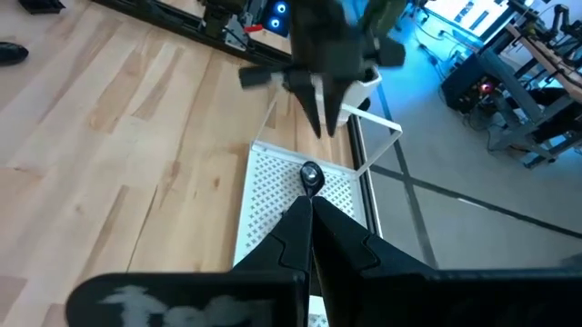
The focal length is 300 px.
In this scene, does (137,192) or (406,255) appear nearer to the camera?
(406,255)

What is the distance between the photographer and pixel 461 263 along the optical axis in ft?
6.286

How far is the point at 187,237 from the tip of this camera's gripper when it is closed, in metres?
0.339

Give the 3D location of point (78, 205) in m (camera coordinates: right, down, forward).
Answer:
(-0.265, 0.054, 0.371)

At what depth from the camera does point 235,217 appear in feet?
1.482

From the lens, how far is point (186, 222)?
0.416 m

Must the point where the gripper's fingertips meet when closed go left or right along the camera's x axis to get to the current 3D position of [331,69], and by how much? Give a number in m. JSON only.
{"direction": "right", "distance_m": 0.029}

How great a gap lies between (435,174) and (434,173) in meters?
0.016

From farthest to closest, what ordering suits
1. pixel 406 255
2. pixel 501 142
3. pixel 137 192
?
1. pixel 501 142
2. pixel 137 192
3. pixel 406 255

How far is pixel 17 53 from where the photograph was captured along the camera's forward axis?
0.454 metres

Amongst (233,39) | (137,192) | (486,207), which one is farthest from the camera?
(486,207)

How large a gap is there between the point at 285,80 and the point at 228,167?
225 millimetres

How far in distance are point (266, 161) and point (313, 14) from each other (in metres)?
0.295

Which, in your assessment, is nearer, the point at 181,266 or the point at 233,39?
the point at 181,266

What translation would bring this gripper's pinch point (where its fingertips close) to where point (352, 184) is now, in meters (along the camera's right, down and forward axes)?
(0.119, 0.025, 0.492)

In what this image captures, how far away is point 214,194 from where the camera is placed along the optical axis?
460 mm

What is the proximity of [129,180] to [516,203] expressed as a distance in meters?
3.272

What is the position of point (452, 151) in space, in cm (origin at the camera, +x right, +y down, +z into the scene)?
(156.2, -11.6, 280.7)

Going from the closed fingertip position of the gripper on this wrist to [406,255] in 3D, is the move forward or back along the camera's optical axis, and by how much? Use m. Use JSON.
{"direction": "back", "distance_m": 0.046}

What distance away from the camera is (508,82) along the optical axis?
2.967m

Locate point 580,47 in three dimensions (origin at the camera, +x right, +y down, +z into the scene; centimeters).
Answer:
(283.7, -112.3, 285.6)

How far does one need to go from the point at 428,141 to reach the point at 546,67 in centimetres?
116.6

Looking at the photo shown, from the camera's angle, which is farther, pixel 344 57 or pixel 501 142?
pixel 501 142

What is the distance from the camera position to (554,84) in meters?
2.911

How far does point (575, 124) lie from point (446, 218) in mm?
1921

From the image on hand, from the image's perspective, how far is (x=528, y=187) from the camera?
117.88 inches

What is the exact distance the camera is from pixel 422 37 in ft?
14.535
